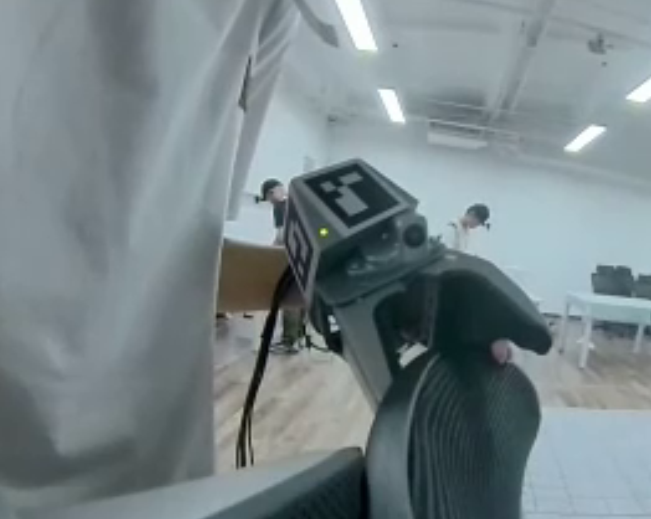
### What's the depth of pixel column 562, row 105 in this frame in m?
4.44

### How much distance separates the camera from pixel column 557, row 207 in m?
4.87

### Can you measure pixel column 562, row 105 to pixel column 488, row 58 in m?
1.61

### Could you check if pixel column 450, row 16 is closer to the camera than 2 metres?
no

### What distance separates pixel column 570, row 194 from the camera in m?
4.78

### Compute the depth of pixel column 488, row 58 in camera coordinates. Use m.
3.83

### How far into the scene is pixel column 336, row 108, counting from the camera in m?
6.07

### 4 metres — is pixel column 299, row 150 closer than that to the camera?
no

